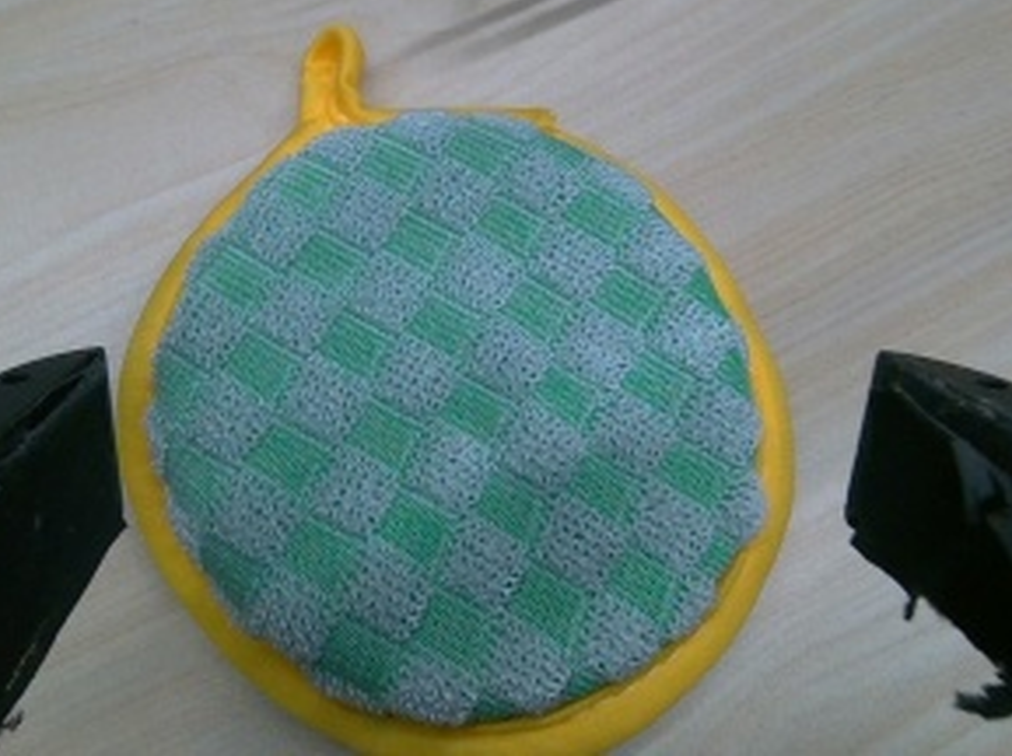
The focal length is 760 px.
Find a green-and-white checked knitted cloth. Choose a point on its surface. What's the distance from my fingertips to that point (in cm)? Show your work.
Where the fingertips would meet: at (478, 386), depth ~ 11.4 cm
Green-and-white checked knitted cloth: at (456, 414), depth ~ 13.1 cm
Ahead = object depth - fingertip depth = 13.1 - 11.4 = 1.7 cm
Right of the fingertips ~ -0.2 cm
Down from the fingertips ~ 0.6 cm
Straight-line distance = sqrt(ahead**2 + right**2 + down**2) = sqrt(1.7**2 + (-0.2)**2 + 0.6**2) = 1.8 cm
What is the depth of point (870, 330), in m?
0.165
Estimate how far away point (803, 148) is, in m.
0.176
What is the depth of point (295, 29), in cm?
18.0
